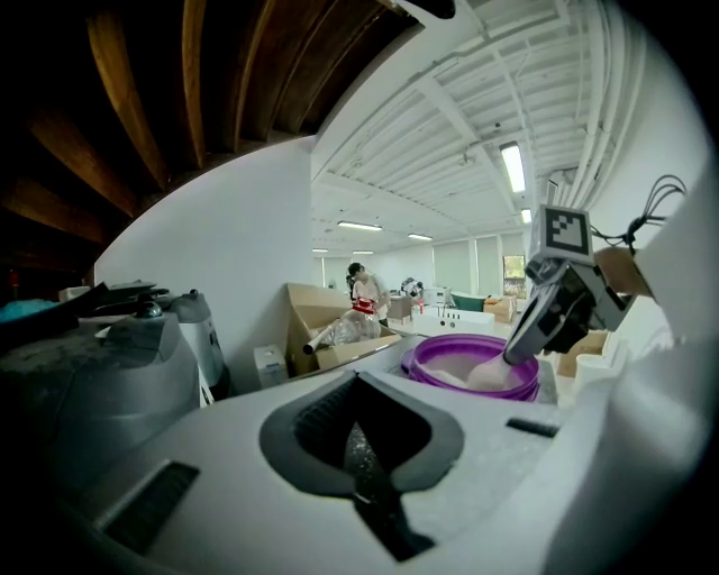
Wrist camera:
point-to-point distance pixel column 396, row 134–the scoop at column 492, row 368: 2.085 meters.
point-to-point distance pixel column 212, row 383–pixel column 421, row 208: 3.967 meters.
point-to-point distance pixel column 231, row 197–pixel column 257, row 235: 0.339 meters.
point-to-point distance pixel column 418, row 272–pixel column 253, row 183: 5.189 meters.
pixel column 231, row 197 depth value: 0.954 meters.
camera range to pixel column 421, row 208: 3.263 meters.
